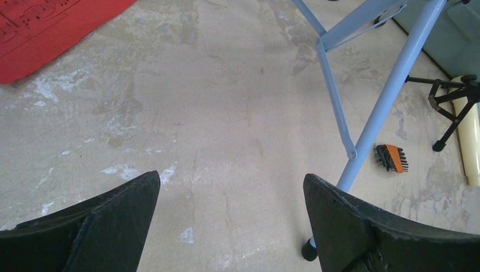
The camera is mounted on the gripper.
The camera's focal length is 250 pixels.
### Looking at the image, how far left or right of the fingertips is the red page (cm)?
Approximately 19.5 cm left.

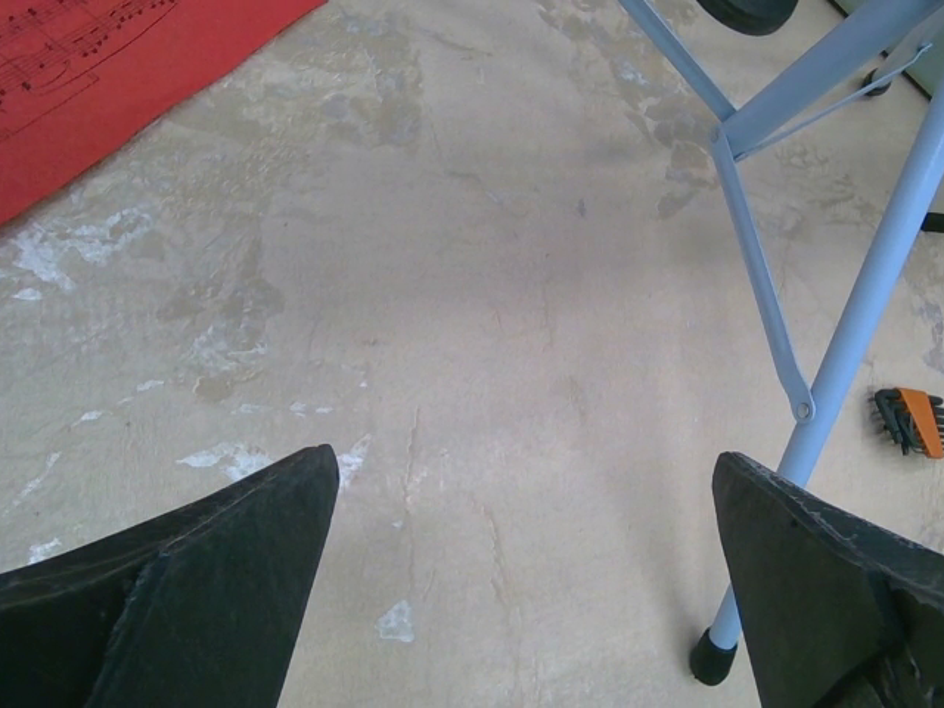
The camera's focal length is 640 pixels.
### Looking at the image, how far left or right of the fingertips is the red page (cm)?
Approximately 20.4 cm left.

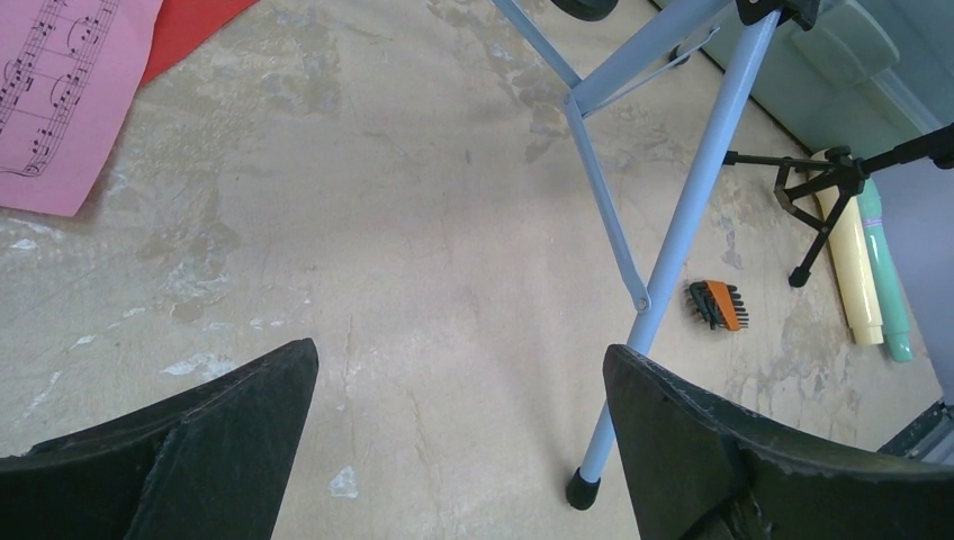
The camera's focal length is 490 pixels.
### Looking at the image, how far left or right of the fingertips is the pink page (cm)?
Approximately 20.9 cm left.

